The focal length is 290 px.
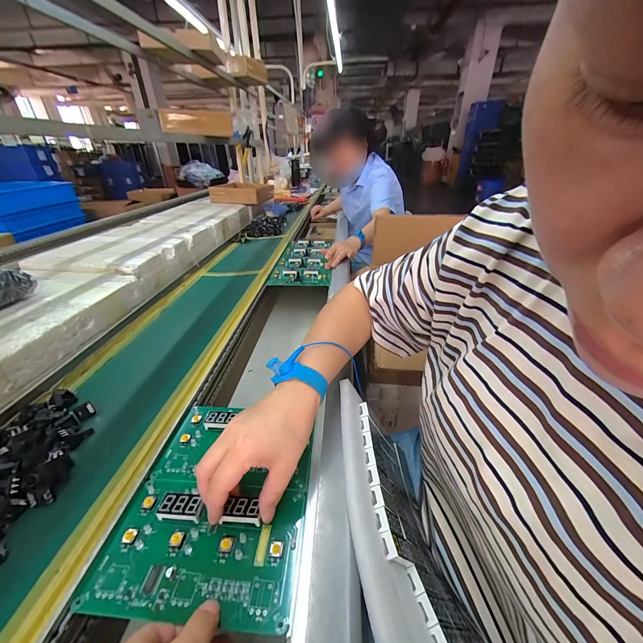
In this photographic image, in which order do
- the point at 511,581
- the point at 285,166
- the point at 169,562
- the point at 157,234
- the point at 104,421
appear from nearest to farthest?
the point at 511,581, the point at 169,562, the point at 104,421, the point at 157,234, the point at 285,166

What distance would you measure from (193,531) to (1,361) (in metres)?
0.377

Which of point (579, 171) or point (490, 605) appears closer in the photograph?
point (579, 171)

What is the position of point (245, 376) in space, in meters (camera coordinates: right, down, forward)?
(-0.157, 0.112, 0.592)

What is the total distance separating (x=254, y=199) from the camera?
142.7cm

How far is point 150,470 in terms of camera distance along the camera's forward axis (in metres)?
0.309

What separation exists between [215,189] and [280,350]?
103.5cm

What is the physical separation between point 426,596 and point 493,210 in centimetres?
33.9

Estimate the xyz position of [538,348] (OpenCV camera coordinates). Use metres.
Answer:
(0.153, 0.019, 0.204)

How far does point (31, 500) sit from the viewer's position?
27.1 centimetres

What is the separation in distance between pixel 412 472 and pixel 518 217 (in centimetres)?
36.1

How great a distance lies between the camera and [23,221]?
1620 mm

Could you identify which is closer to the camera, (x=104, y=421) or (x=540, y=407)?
(x=540, y=407)

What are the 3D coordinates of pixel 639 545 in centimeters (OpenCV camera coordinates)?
(15.2, 10.7, 13.8)

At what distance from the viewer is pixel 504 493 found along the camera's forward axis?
0.663 ft

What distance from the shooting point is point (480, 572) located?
0.271 meters

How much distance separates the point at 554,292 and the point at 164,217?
1.228 m

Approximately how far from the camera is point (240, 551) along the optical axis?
248 mm

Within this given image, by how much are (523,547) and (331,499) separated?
15.3cm

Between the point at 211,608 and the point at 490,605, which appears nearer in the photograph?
the point at 211,608

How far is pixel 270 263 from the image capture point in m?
0.828

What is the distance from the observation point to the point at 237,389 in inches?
21.95

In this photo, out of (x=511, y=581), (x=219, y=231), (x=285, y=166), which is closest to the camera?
(x=511, y=581)
